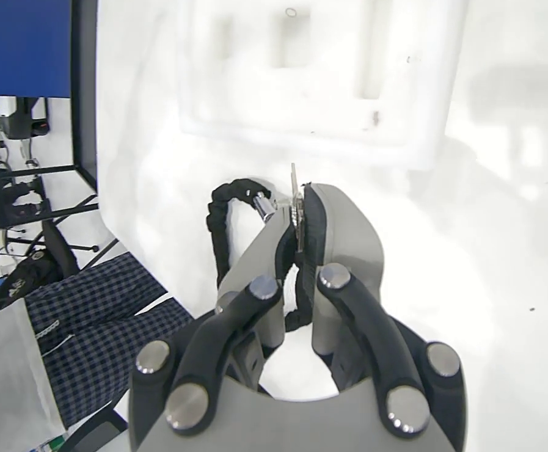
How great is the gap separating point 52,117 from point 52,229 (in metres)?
1.10

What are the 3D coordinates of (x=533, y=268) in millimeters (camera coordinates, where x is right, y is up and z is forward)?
(204, -36, 205)

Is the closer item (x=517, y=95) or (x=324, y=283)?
(x=324, y=283)

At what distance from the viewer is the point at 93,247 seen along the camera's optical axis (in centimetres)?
230.9

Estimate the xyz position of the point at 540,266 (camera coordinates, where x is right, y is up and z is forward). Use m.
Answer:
(0.208, -0.033, 0.201)

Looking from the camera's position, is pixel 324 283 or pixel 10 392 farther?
pixel 10 392

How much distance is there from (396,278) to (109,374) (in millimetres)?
834

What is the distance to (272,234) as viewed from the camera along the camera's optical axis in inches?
4.37

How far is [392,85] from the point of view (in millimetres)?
216

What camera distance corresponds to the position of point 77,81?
1.12 m

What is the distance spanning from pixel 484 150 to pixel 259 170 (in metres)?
0.25

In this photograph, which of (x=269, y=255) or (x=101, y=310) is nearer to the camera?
(x=269, y=255)

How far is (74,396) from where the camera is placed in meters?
0.76

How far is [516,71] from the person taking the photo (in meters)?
0.18

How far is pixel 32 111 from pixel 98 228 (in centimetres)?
150.2

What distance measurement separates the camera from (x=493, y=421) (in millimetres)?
252

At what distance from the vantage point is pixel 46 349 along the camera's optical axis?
2.400ft
